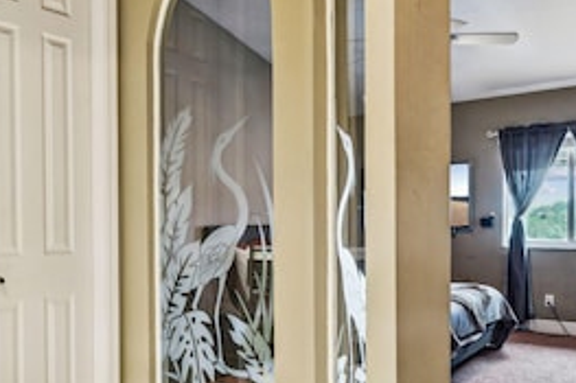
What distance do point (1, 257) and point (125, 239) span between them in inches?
21.8

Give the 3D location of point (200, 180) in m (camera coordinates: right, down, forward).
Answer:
(-0.37, -0.04, 2.38)

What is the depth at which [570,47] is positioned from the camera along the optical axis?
5.48m

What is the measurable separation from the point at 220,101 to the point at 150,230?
635mm

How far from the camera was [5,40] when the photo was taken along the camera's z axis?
7.23ft

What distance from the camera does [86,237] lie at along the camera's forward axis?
2.45 m

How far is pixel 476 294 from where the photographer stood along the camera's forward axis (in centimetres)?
496

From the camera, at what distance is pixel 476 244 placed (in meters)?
6.96

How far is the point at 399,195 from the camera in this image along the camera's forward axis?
126 centimetres

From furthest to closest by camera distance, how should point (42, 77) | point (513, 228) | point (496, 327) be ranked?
point (513, 228) → point (496, 327) → point (42, 77)

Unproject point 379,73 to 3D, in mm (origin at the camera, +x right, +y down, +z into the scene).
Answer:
(193, -257, 1347)

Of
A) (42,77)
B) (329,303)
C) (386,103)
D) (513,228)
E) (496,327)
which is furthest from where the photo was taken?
(513,228)

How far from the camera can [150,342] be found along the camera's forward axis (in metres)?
2.44

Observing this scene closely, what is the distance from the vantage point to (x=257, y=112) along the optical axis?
7.37 feet

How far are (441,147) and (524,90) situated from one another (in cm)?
602

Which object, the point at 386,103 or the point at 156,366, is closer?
the point at 386,103

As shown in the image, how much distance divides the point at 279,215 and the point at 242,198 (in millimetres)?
214

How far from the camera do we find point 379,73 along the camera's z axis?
1347 millimetres

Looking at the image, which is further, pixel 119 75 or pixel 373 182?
pixel 119 75

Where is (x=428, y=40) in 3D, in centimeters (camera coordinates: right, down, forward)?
(28, -31, 130)

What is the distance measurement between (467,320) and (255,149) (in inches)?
115

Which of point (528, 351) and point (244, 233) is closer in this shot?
point (244, 233)

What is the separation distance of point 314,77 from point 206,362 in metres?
1.21
